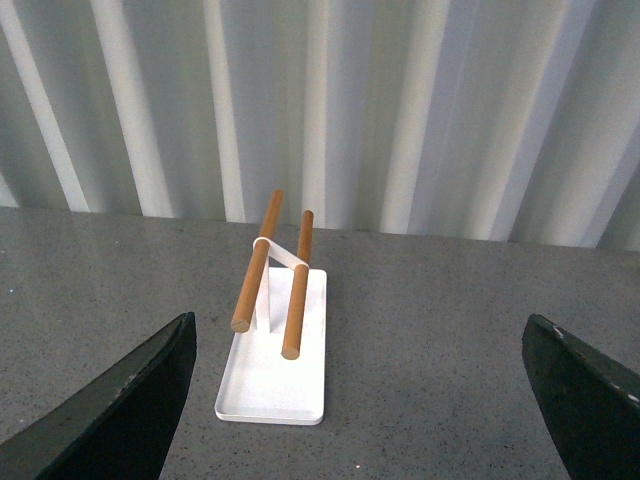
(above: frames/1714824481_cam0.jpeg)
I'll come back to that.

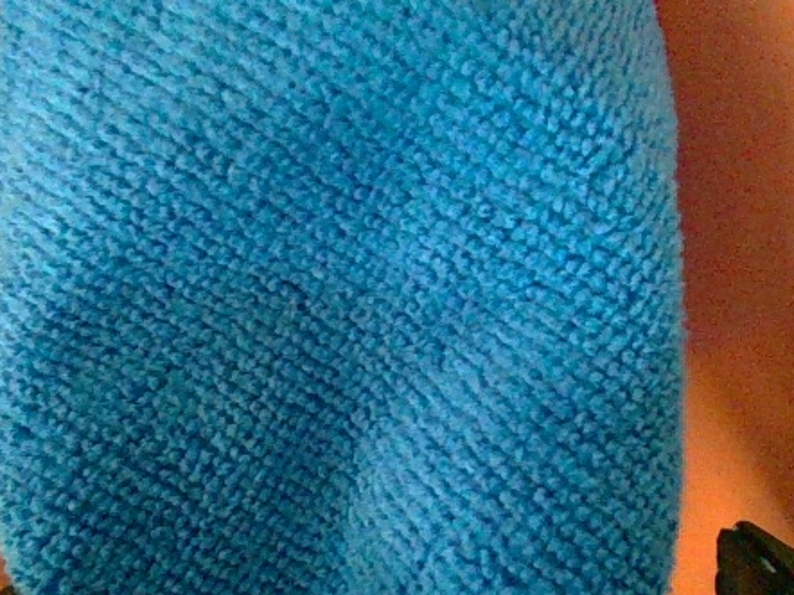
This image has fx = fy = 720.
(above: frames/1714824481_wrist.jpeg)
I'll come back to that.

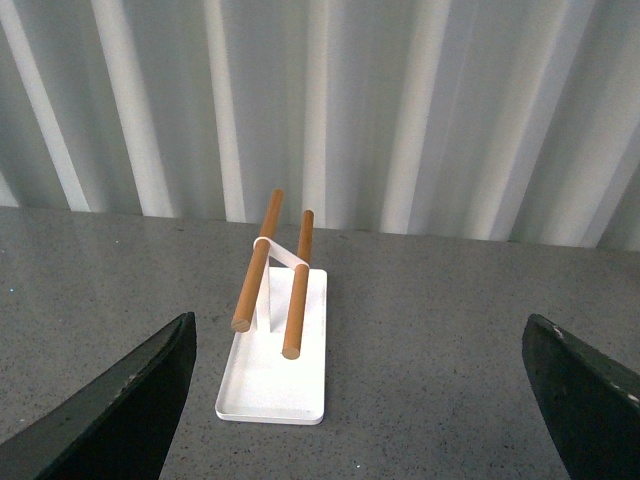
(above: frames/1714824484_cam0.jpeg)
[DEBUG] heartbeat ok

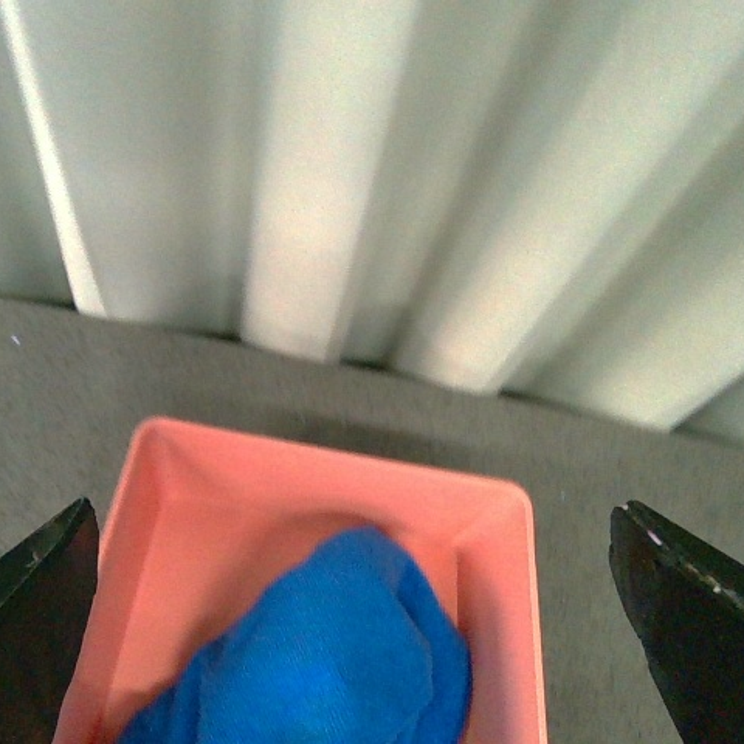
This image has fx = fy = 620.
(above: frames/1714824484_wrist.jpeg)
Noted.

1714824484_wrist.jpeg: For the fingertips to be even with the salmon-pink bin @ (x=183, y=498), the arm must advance twenty-six centimetres.
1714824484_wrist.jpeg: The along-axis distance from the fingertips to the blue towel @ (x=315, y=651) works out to twelve centimetres.
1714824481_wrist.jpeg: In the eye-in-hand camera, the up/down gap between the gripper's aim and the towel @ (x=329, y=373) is three centimetres up.
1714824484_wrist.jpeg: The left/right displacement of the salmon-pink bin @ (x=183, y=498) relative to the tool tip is nine centimetres to the left.
